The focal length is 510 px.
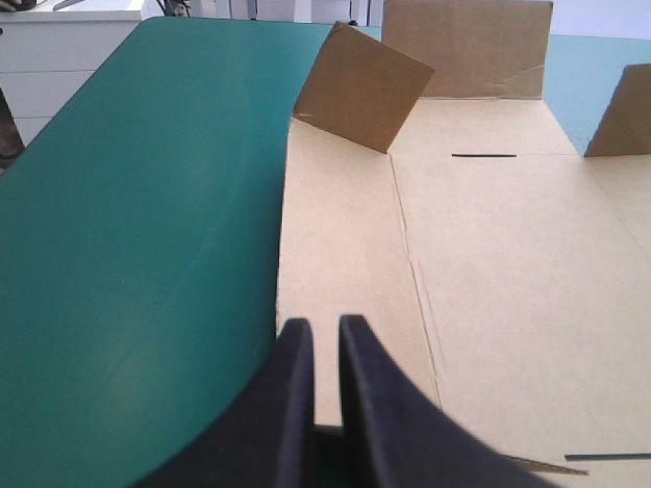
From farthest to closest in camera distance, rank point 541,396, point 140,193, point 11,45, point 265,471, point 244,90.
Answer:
point 11,45 → point 244,90 → point 140,193 → point 541,396 → point 265,471

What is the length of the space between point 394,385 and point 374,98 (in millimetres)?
378

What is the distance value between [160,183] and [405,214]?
0.210 meters

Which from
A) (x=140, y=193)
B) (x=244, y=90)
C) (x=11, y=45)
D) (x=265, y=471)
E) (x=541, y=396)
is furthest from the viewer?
(x=11, y=45)

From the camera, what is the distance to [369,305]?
1.081ft

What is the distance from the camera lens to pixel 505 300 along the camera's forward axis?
357mm

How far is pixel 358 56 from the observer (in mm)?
411

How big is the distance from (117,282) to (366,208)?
18.9cm

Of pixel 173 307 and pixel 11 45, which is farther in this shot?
pixel 11 45

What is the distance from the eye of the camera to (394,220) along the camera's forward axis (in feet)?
1.339

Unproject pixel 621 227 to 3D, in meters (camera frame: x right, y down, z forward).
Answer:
(0.235, -0.014, 0.416)

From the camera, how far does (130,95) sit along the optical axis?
1.803ft

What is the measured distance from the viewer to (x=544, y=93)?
57.8cm

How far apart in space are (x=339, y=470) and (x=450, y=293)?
0.469 feet

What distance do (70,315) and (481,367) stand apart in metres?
0.262

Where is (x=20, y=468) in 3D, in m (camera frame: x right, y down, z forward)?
(-0.155, 0.114, 0.269)

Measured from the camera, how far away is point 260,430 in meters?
0.075

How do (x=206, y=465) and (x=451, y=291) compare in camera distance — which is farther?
(x=451, y=291)

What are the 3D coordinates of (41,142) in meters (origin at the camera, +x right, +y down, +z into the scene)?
(-0.267, -0.096, 0.481)

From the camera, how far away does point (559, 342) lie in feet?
1.094

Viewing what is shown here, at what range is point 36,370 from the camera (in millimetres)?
309

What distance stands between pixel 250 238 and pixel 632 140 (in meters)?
0.359
